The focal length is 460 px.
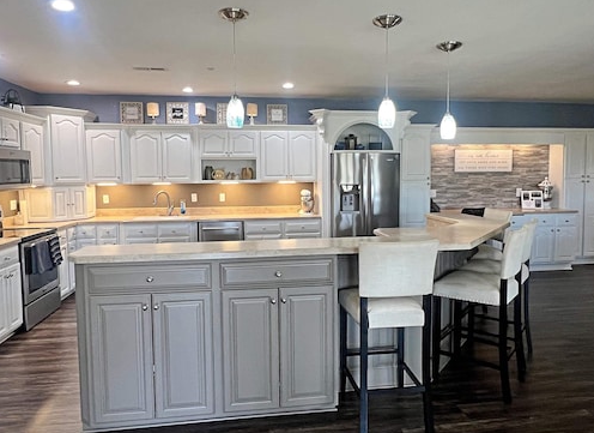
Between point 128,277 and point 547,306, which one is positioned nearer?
point 128,277

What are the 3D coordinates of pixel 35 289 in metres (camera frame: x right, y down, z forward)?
(-2.64, 0.73, 4.70)

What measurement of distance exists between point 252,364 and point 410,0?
2494mm

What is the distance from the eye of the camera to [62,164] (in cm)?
583

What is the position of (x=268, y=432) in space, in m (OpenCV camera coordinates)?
(-0.16, 1.25, 2.70)

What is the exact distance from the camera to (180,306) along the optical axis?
273 cm

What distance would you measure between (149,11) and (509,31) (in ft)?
8.87

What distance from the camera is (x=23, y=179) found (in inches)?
196

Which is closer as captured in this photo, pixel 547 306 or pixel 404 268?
pixel 404 268

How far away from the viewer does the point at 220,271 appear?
2.74m

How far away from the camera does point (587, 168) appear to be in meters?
7.18

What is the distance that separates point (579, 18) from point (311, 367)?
10.1 feet

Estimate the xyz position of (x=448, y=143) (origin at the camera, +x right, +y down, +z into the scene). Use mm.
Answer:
(2373, -1147, 7129)

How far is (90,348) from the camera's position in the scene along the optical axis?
2672 mm

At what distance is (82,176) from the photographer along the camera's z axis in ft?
19.8

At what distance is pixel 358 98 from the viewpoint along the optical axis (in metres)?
6.73

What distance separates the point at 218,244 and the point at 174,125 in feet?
12.5

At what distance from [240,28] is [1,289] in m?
3.07

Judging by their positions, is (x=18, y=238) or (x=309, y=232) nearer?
(x=18, y=238)

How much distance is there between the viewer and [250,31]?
3542 mm

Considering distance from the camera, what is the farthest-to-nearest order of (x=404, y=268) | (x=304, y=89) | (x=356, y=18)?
1. (x=304, y=89)
2. (x=356, y=18)
3. (x=404, y=268)

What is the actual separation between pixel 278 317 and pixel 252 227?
3.43 m

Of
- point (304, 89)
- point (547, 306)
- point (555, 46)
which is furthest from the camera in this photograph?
point (304, 89)
